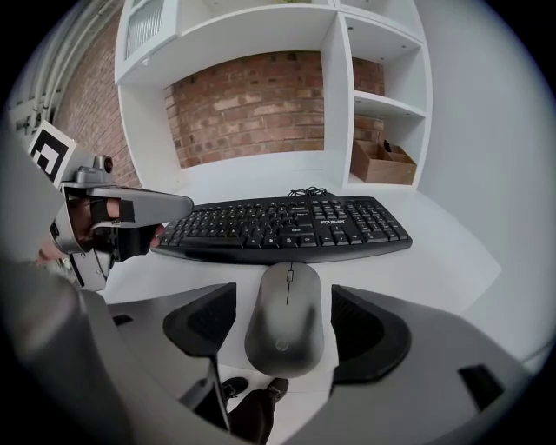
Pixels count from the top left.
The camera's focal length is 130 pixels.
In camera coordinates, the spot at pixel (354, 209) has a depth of twenty-one centimetres.
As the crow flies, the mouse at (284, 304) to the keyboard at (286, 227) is eleven centimetres.
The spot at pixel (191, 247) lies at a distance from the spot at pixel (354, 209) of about twenty-seven centimetres.
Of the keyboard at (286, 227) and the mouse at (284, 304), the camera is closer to the mouse.
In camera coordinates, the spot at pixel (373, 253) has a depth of fifteen centimetres.
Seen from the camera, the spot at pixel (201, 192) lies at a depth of forty-two centimetres.
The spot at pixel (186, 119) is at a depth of forty-seven centimetres.
